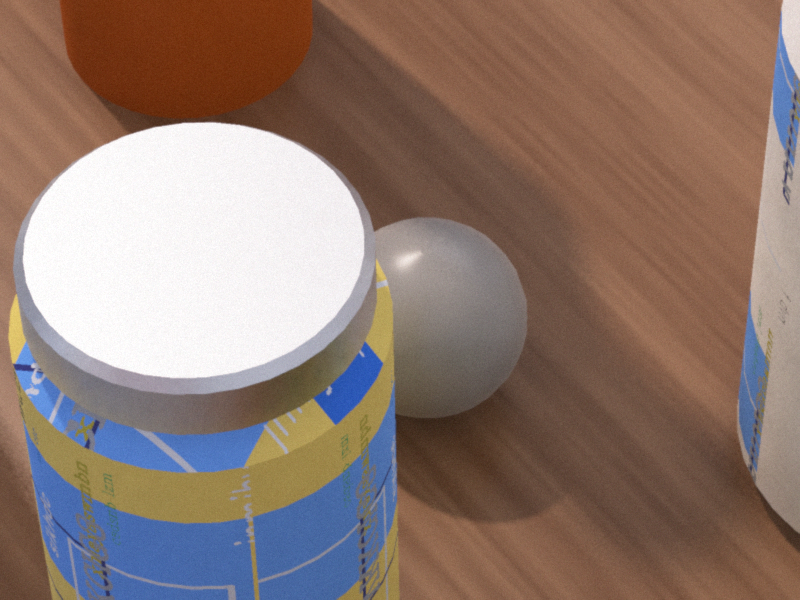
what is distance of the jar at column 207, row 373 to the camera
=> approximately 20.6 inches
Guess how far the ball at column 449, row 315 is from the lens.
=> approximately 25.2 inches
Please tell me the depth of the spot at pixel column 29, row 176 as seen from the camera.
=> approximately 28.3 inches
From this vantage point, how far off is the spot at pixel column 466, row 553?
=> approximately 25.5 inches
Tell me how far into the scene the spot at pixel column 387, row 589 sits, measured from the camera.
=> approximately 23.6 inches
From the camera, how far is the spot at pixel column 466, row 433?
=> approximately 26.3 inches
